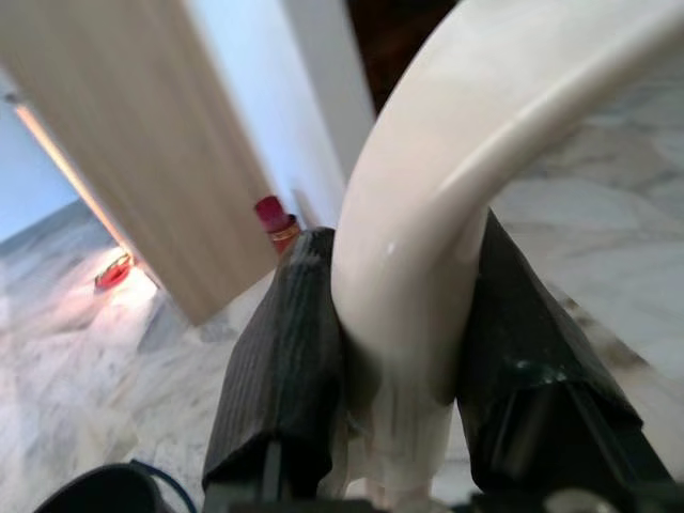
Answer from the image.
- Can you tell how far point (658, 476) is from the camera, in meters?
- Around 0.074 meters.
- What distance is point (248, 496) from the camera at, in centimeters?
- It's about 7.6 centimeters away.
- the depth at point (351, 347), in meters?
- About 0.066 meters from the camera.
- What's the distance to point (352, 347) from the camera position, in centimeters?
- Approximately 6.6 centimeters.
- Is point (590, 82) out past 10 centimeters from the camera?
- nope
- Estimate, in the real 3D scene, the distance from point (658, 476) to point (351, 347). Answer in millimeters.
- About 58 millimeters apart.
